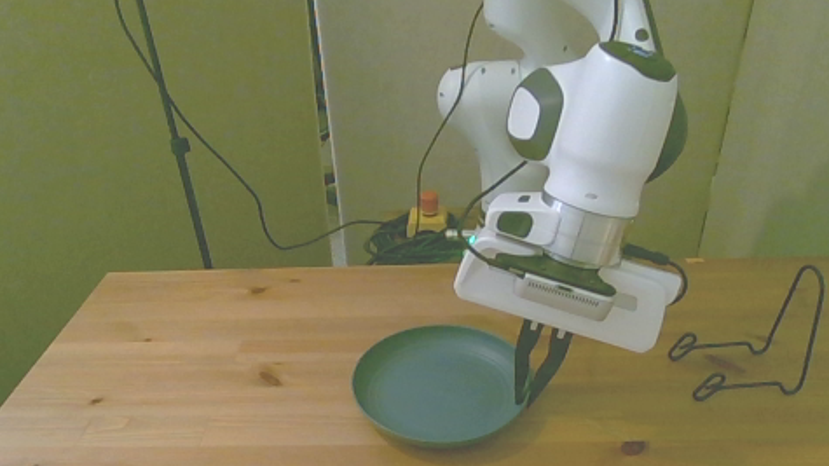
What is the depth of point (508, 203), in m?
0.633
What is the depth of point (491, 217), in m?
0.609
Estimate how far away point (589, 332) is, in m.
0.642
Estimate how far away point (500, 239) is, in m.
0.620
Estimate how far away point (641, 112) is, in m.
0.534
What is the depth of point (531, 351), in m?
0.673
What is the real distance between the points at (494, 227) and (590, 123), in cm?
12.1
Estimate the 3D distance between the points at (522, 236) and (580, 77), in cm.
14.1
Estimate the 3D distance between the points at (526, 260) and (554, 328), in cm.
7.7
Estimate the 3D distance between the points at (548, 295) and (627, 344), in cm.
8.7
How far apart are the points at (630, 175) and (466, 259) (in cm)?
16.5
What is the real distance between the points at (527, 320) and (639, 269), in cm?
11.4
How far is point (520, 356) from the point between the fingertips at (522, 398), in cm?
5.6
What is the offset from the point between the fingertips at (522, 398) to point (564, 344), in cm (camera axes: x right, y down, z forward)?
3.3, -5.9, -4.8
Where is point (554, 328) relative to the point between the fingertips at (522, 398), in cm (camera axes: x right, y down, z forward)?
2.2, -7.4, -5.2
